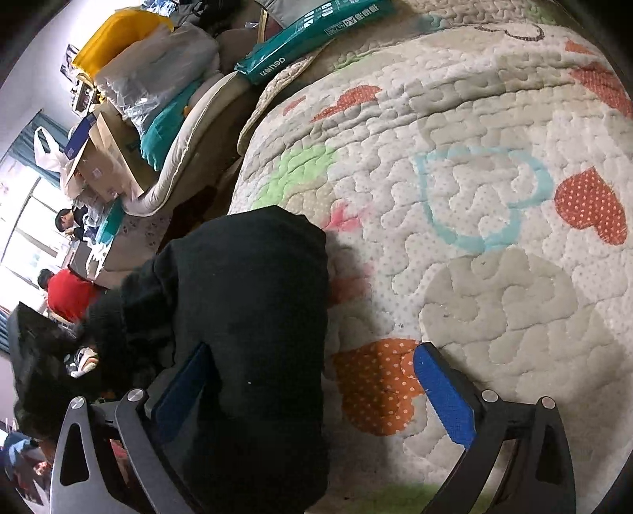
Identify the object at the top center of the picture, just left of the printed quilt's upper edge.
It is a long teal package with white lettering.

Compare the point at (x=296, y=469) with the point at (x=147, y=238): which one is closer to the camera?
point at (x=296, y=469)

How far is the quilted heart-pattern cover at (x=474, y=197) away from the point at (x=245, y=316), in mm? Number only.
146

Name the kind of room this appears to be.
A cluttered bedroom

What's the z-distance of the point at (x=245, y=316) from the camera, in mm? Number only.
111

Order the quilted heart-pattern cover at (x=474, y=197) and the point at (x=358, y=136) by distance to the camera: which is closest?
quilted heart-pattern cover at (x=474, y=197)

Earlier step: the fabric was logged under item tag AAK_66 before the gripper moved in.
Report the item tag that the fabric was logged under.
The fabric was logged under item tag AAK_66.

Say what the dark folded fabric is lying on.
The dark folded fabric is lying on a quilted cover with a patchwork of printed shapes.

